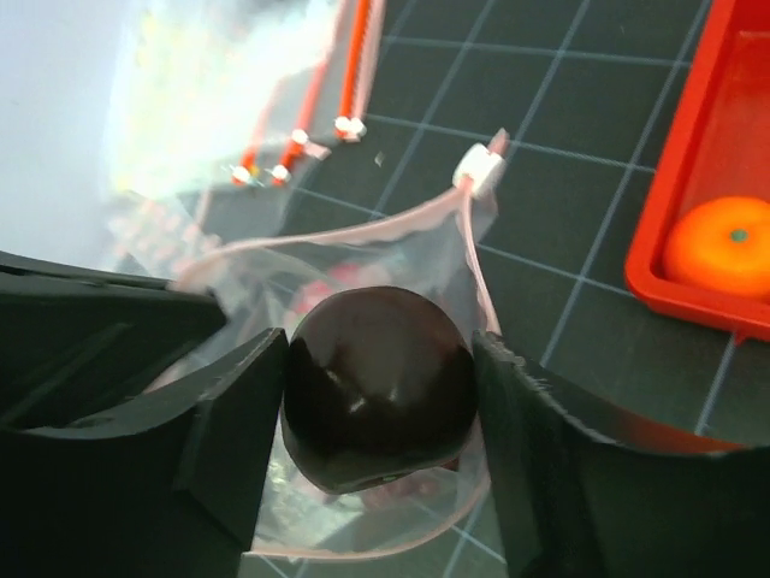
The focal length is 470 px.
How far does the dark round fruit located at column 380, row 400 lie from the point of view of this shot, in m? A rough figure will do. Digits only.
0.13
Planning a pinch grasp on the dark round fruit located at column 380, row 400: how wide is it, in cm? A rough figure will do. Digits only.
6
